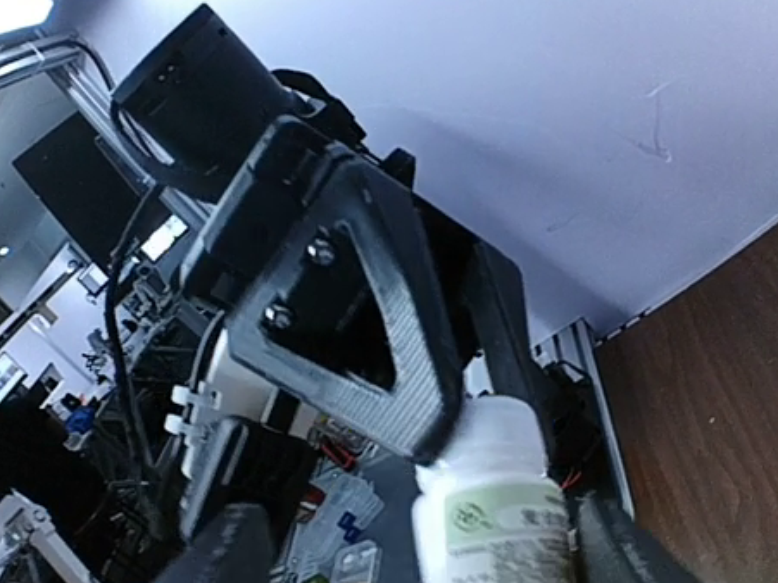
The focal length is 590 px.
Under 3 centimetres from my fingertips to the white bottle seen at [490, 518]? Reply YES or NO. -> YES
